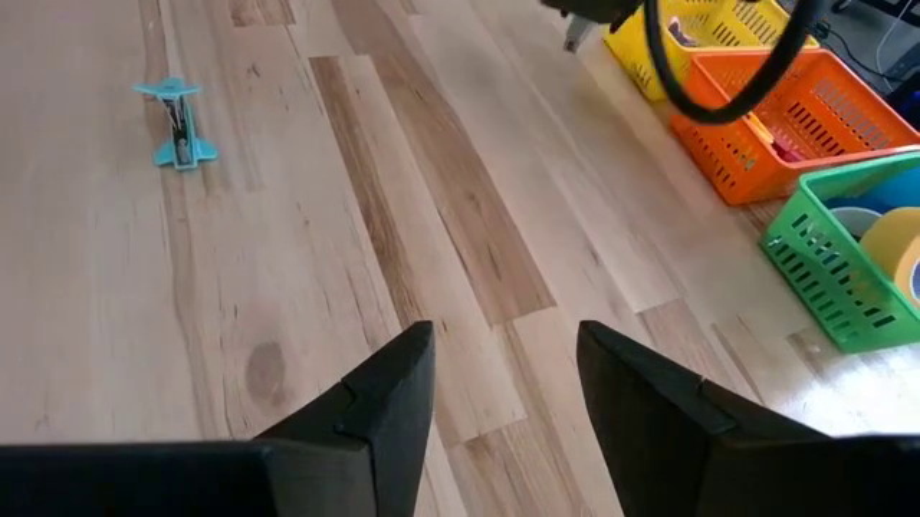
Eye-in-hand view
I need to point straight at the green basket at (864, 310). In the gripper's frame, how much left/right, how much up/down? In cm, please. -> The alignment correction needed for the green basket at (864, 310) in the tool frame is 21.6 centimeters right and 6.6 centimeters down.
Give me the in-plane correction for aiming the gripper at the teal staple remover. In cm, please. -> 17.1 centimeters left and 2.1 centimeters up in the gripper's own frame.
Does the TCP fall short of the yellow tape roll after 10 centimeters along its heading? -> yep
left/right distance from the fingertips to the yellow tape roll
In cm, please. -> About 21.8 centimeters right, I think.
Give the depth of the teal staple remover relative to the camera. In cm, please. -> Somewhere near 26.0 centimeters.
